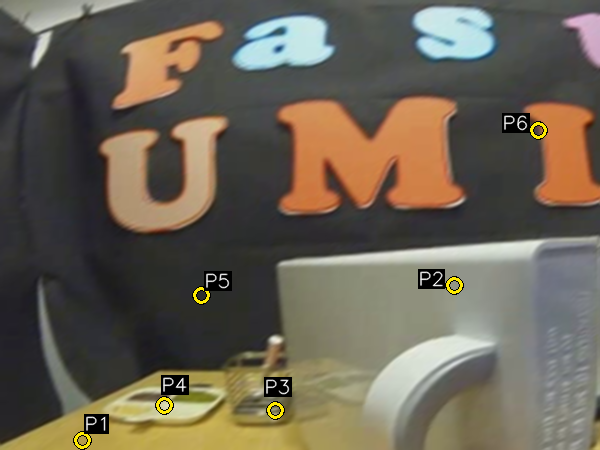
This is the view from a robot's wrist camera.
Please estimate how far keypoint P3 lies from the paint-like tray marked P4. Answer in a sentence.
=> It comes to 7.5 inches.
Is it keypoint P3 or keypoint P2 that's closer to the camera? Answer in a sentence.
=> I'd say keypoint P2.
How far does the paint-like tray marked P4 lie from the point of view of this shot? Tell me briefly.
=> Roughly 24.6 inches.
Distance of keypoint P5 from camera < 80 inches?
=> yes
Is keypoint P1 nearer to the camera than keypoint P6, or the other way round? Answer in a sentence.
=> Pretty sure it's keypoint P1.
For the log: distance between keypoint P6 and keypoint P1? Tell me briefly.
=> Looks like 39.6 inches.
